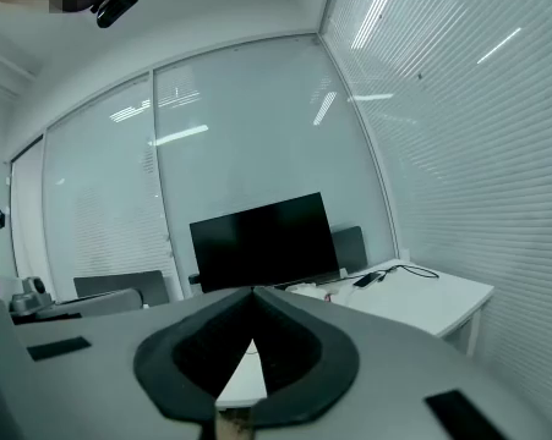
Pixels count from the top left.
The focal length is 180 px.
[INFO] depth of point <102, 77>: 0.846 metres
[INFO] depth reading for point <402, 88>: 0.634 metres
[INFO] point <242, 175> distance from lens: 0.967 metres
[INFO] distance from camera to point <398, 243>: 1.008 metres
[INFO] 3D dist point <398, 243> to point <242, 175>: 0.978 metres
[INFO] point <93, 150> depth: 0.895 metres
